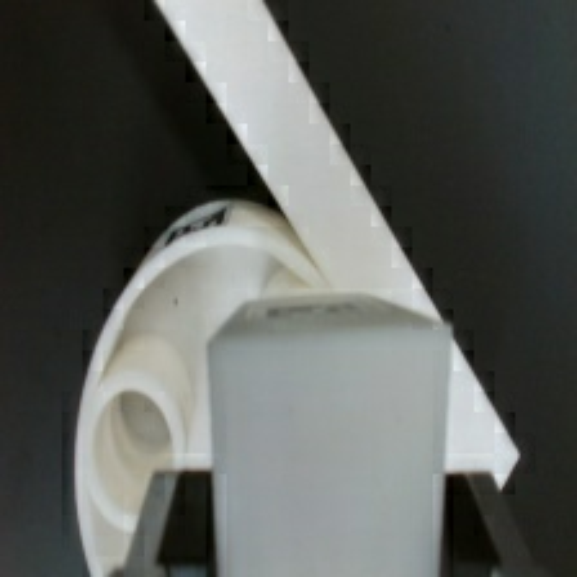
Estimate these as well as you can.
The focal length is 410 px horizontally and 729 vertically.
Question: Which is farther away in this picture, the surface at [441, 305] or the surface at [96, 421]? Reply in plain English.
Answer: the surface at [441, 305]

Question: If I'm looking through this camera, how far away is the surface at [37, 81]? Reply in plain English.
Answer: 144 mm from the camera.

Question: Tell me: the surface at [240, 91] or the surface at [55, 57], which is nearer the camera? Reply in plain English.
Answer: The surface at [240, 91] is the nearer one.

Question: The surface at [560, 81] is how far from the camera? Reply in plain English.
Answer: It's 157 mm away.

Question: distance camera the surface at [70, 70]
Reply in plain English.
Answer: The camera is 144 mm from the surface at [70, 70].

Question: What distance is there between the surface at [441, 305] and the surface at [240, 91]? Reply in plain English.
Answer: They're about 98 mm apart.

